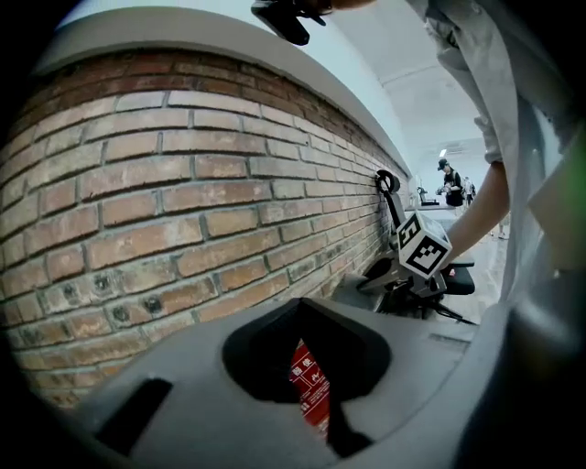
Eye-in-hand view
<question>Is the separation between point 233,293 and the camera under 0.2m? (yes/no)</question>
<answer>no</answer>
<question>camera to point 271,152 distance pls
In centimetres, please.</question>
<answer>I'd say 33.6cm.</answer>
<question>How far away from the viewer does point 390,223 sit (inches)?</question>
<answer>Estimated at 43.7in.</answer>
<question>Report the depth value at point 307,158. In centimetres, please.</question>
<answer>Roughly 42.4cm.</answer>
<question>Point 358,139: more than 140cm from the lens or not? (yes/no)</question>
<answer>no</answer>
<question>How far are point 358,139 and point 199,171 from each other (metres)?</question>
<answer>I get 0.886m.</answer>
